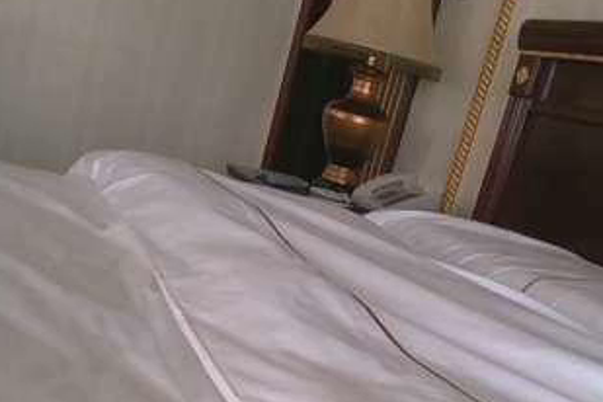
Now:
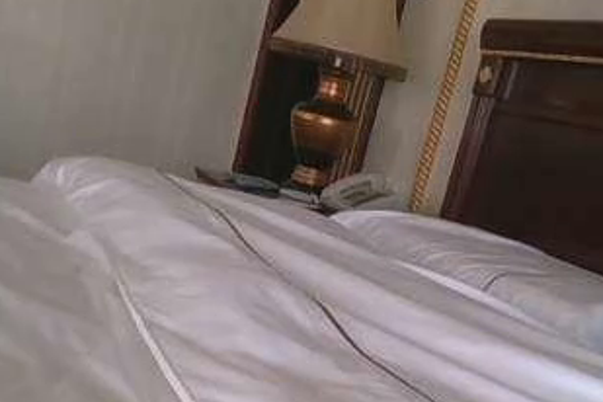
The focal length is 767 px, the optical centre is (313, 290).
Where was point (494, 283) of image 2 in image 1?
[533, 287]
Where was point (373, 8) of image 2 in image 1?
[409, 7]
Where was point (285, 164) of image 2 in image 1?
[316, 163]
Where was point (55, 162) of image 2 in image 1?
[90, 156]
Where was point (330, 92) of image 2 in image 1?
[363, 91]
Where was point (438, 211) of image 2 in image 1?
[470, 213]
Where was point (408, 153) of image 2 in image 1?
[441, 154]
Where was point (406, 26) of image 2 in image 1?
[441, 26]
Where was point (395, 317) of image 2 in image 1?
[438, 318]
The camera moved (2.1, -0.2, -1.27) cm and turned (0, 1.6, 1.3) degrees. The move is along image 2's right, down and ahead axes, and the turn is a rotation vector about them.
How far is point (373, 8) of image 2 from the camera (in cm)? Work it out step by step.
In image 1: (409, 7)
Lens distortion: small
Corrected for the turn = (409, 7) rotated by (0, -1.6, -1.3) degrees = (381, 6)
Disparity in x = 381 − 373 = 8 px, too small to triangulate
Estimated depth ≈ 224.4 cm
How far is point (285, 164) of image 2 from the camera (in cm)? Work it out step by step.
In image 1: (316, 163)
Lens distortion: small
Corrected for the turn = (316, 163) rotated by (0, -1.6, -1.3) degrees = (292, 163)
Disparity in x = 292 − 285 = 7 px, too small to triangulate
Estimated depth ≈ 361.0 cm
